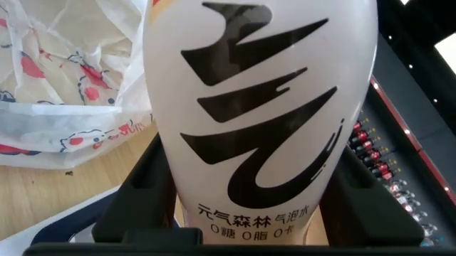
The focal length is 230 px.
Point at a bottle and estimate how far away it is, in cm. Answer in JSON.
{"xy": [251, 82], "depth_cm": 5.6}
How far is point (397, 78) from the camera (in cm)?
164.4
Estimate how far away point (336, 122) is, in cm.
6.5
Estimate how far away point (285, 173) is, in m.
0.069
